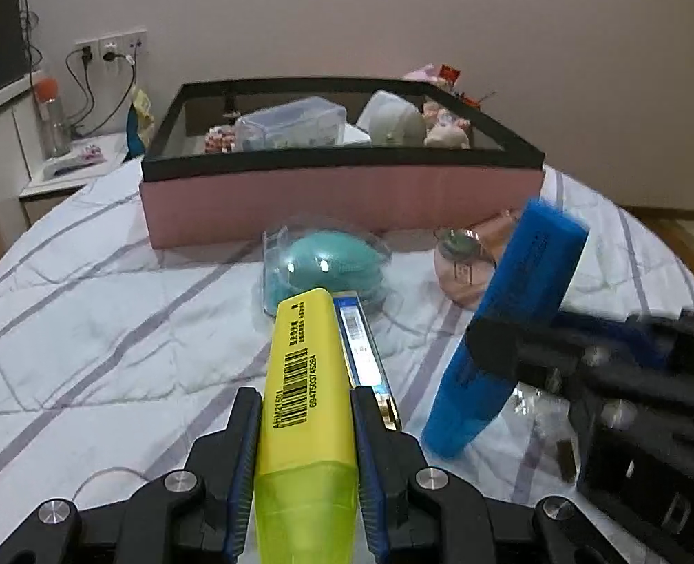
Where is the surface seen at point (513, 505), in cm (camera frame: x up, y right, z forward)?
(-4.5, 3.6, 7.4)

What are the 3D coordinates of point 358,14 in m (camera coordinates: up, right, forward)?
(0.859, 0.059, 1.174)

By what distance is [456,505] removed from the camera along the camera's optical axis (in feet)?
0.230

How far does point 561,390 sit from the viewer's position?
0.092 m

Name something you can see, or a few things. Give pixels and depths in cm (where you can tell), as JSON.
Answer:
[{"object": "blue-and-gold stapler", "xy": [366, 361], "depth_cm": 16.7}, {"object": "striped bedcover", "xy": [91, 333], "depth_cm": 18.2}, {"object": "clear shell", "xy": [328, 268]}, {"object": "yellow highlighter", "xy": [308, 388], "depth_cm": 10.8}]

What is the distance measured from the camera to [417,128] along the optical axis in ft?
0.956

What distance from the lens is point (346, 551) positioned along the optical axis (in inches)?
3.11

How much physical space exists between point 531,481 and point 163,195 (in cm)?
23.9

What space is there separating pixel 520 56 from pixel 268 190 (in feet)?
5.162

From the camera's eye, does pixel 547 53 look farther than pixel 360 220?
Yes

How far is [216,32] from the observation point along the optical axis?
1.101 meters

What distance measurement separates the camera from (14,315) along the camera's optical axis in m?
0.183

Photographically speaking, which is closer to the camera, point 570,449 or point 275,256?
point 570,449

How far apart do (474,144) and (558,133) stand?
1.589 metres

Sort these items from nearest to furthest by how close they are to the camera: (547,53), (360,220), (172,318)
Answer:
1. (172,318)
2. (360,220)
3. (547,53)

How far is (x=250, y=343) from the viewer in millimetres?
190

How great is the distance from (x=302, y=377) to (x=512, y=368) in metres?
0.058

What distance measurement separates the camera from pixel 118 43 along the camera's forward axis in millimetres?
1015
